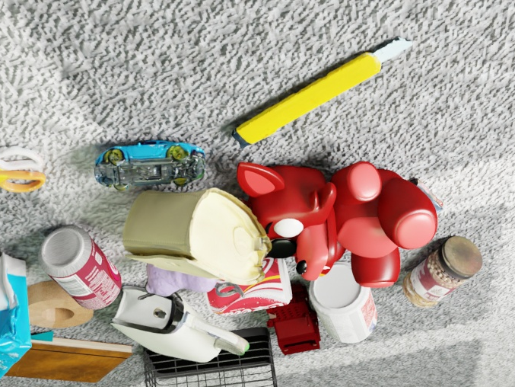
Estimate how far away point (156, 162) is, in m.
0.644
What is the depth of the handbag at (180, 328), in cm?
94.0
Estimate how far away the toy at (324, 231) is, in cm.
72.2
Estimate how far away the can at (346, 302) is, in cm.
96.2
